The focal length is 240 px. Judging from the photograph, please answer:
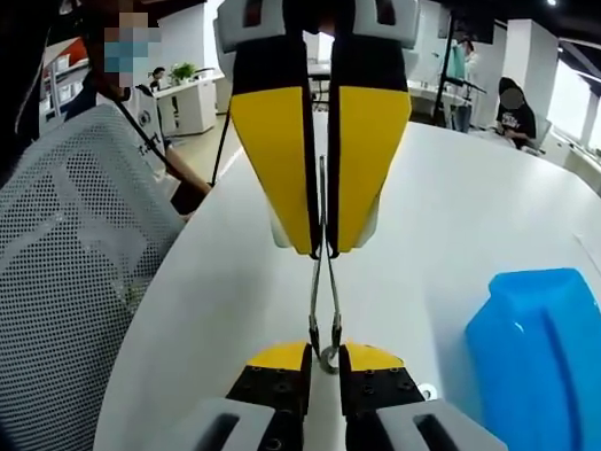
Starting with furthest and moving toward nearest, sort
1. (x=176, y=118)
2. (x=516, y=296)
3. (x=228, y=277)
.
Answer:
(x=176, y=118)
(x=228, y=277)
(x=516, y=296)

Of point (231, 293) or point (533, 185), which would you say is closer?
point (231, 293)

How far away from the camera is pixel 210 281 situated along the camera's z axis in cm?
18.0

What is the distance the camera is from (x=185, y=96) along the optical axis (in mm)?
2647

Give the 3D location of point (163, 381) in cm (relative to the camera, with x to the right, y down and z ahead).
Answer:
(-9.2, 9.7, 11.3)

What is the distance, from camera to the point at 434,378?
11.1cm

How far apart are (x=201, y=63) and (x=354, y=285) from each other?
5009 mm

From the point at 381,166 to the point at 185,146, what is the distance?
3082 millimetres

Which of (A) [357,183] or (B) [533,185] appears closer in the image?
(A) [357,183]

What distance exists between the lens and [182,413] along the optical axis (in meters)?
0.099

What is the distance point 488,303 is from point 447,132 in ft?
1.917

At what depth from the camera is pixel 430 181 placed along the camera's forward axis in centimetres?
30.1

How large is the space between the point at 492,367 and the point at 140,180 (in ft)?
1.050

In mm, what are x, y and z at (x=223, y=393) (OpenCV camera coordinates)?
(-49, 97, 113)

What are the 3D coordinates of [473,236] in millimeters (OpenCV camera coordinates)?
(182, 11, 210)

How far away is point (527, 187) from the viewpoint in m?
0.313

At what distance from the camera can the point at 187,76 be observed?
2.727 metres

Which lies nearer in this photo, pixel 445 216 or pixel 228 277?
pixel 228 277

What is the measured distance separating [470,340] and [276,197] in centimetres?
16.0

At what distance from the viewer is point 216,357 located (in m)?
0.131

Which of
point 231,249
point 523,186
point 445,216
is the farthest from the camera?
point 523,186

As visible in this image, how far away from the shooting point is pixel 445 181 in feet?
0.999

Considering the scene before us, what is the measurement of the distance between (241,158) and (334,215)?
1.088 feet
